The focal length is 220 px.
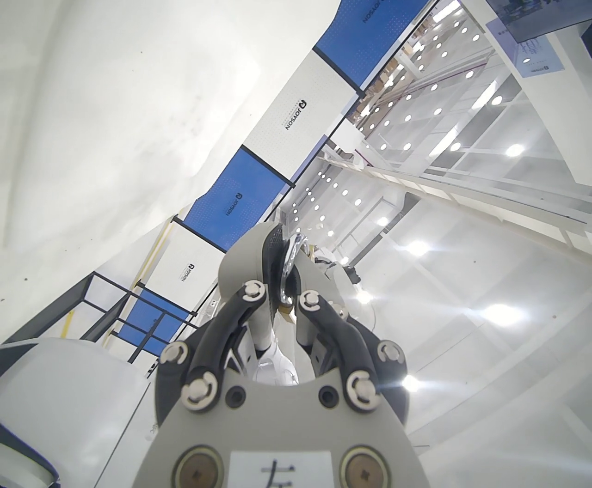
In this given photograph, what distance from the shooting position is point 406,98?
10.746 m

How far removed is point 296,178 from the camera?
127.94 inches

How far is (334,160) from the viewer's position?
37.855ft

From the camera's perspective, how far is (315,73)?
261.4 centimetres

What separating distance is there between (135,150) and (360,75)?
10.766 ft

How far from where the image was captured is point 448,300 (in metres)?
7.197

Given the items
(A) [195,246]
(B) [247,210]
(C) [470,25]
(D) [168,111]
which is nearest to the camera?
(D) [168,111]

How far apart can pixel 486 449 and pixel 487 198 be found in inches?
266.87

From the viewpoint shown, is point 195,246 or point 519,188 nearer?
point 195,246

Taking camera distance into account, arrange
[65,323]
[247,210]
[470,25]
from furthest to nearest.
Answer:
[470,25] > [247,210] > [65,323]

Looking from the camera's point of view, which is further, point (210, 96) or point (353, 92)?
point (353, 92)

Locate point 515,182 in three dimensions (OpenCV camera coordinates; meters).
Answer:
(6.657, -1.819, 6.001)

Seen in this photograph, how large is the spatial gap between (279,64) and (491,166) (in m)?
9.627

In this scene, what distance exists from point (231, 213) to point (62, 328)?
8.175ft

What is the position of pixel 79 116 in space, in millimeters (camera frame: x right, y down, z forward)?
(-117, -72, 115)

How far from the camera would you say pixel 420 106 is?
987.1 cm

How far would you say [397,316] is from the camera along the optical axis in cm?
833.9

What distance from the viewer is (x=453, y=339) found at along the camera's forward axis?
6726 mm

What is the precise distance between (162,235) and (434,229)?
8.940 meters

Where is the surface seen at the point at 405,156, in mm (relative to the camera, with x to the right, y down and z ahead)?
(5202, -3882, 9563)

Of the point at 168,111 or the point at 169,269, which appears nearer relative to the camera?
the point at 168,111

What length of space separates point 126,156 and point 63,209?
0.208 feet

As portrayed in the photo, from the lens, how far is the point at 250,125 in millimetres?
592
